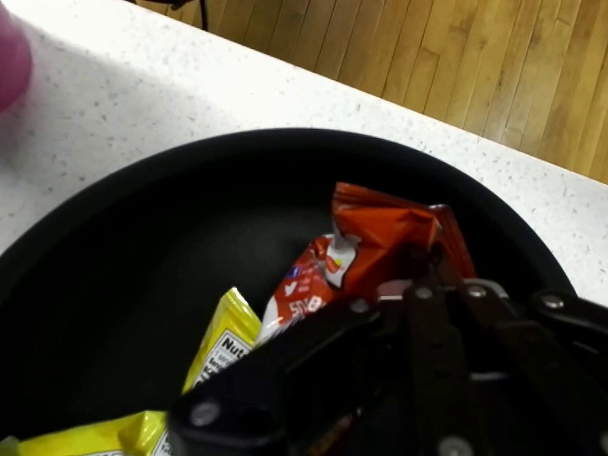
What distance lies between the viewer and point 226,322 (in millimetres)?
212

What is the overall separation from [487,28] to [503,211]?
3.868ft

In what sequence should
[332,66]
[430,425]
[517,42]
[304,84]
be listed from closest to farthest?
[430,425], [304,84], [332,66], [517,42]

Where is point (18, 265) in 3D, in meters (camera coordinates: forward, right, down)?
(0.165, -0.096, 0.013)

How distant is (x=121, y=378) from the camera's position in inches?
8.67

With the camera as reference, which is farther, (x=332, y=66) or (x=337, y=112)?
(x=332, y=66)

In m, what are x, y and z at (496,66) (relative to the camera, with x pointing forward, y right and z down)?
(1.185, 0.511, -0.429)

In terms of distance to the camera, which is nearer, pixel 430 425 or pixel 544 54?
pixel 430 425

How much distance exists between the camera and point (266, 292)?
23.0cm

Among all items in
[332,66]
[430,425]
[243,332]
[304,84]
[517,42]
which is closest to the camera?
[430,425]

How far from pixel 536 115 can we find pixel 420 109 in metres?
0.339

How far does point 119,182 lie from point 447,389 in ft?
0.434

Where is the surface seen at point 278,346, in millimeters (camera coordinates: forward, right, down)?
(105, -6, 27)

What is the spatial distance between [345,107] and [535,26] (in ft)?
4.030

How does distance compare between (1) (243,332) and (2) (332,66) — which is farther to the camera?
(2) (332,66)

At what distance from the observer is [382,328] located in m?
0.118

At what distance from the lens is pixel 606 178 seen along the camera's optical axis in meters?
1.259

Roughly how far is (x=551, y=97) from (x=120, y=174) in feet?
4.360

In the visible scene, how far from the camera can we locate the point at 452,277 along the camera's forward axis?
137mm

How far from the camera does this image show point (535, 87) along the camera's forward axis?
3.956 ft

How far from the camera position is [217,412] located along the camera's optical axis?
0.284 feet

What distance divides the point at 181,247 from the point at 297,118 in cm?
8.6

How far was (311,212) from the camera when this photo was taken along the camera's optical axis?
22.9cm
